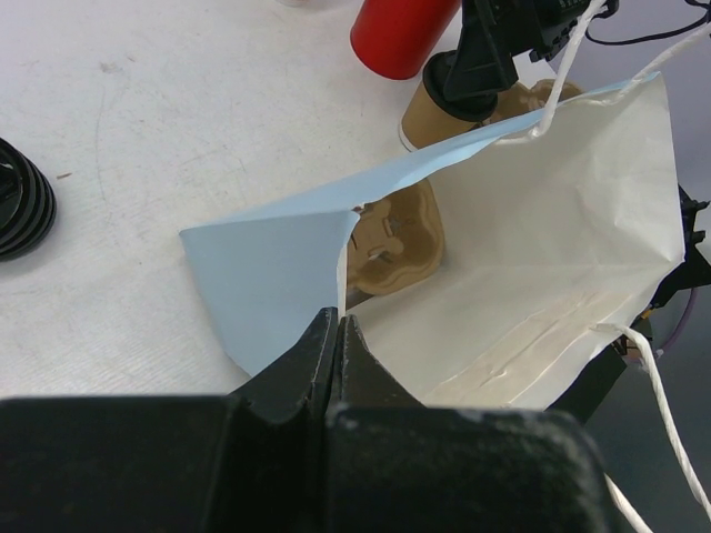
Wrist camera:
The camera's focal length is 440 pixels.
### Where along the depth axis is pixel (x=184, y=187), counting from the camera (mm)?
416

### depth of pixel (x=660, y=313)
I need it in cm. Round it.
60

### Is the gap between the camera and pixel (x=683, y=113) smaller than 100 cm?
yes

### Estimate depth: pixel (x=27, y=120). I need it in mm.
383

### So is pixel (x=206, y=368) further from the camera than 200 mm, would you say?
yes

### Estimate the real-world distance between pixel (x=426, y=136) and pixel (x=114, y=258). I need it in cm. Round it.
34

